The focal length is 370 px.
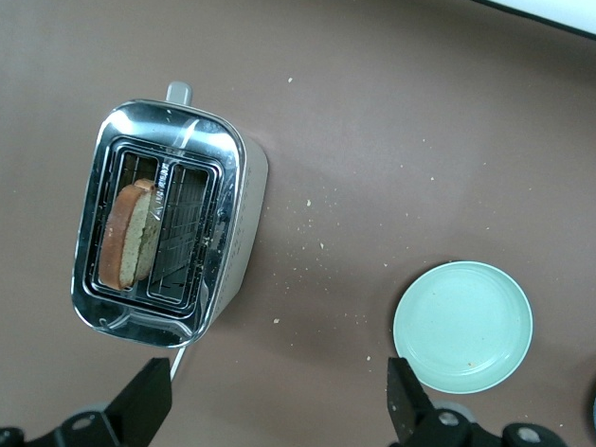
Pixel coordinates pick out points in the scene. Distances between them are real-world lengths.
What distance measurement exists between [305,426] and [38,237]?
508 mm

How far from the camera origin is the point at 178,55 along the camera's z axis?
53.1 cm

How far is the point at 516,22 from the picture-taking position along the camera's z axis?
1.644ft

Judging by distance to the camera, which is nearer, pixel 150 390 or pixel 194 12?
pixel 150 390

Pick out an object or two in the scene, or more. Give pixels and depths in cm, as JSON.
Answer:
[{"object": "pale green plate", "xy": [463, 327], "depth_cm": 54.0}, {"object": "chrome toaster", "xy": [163, 227], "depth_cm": 37.8}, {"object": "slice", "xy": [131, 233], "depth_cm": 33.3}]

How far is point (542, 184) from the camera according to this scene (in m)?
0.519

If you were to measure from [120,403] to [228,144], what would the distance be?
0.274m

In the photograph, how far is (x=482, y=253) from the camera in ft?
1.747

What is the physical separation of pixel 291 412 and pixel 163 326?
0.301 meters

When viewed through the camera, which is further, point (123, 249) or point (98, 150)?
point (98, 150)

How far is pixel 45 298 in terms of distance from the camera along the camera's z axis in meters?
0.574

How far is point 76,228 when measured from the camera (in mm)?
561

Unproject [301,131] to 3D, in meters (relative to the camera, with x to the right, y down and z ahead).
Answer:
(0.006, -0.133, 0.531)

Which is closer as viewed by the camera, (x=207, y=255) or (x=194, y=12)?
(x=207, y=255)

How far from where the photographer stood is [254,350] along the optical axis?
56.5 centimetres

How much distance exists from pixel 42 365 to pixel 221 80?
527 millimetres

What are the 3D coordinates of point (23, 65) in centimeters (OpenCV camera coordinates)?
(-40.3, -23.1, 54.3)

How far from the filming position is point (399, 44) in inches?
20.21
